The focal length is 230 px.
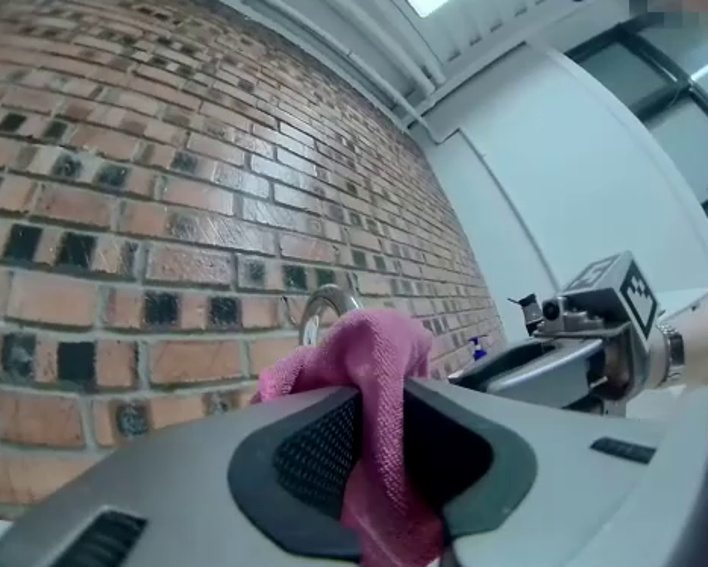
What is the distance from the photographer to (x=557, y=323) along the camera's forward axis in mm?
162

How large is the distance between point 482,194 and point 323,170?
4.216ft

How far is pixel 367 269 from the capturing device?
0.542 metres

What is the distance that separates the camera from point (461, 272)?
1058 millimetres

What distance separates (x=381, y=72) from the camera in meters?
1.445

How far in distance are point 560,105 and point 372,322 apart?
201.5 cm

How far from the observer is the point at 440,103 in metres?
1.572

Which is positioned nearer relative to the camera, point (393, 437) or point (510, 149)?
point (393, 437)

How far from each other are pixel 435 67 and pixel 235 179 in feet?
6.231

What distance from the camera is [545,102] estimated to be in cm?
100.2

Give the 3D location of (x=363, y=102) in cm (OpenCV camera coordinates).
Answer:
(3.7, -108.8, 114.4)

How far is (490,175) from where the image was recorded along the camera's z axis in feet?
4.337

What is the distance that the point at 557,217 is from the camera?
40.67 inches

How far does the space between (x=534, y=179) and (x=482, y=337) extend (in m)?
1.088

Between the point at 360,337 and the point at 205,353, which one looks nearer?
the point at 360,337

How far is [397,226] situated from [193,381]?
2.254 ft

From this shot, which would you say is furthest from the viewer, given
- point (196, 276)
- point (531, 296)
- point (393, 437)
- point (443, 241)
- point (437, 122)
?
point (437, 122)

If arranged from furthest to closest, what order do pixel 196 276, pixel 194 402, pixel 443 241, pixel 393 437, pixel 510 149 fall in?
pixel 510 149, pixel 443 241, pixel 196 276, pixel 194 402, pixel 393 437

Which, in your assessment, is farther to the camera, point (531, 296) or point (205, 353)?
point (531, 296)

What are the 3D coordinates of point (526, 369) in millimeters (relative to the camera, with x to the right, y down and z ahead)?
(113, 59, 124)

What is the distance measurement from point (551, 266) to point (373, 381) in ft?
4.901

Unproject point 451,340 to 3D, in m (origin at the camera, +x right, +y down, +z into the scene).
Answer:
(0.314, 0.189, 0.699)

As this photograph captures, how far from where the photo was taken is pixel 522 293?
46.43 inches
